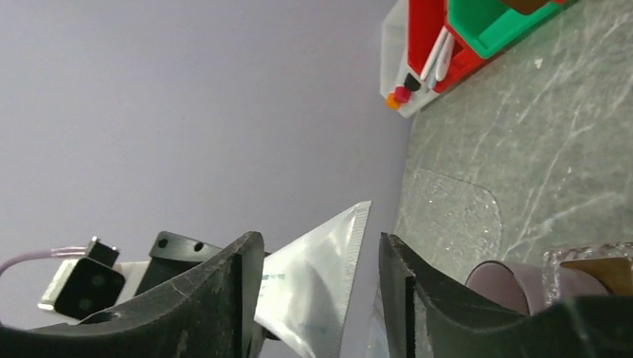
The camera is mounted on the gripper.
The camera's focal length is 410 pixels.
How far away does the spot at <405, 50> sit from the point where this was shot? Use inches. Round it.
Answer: 27in
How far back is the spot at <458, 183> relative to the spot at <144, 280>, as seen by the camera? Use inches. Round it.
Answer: 11in
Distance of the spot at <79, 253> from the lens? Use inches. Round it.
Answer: 12in
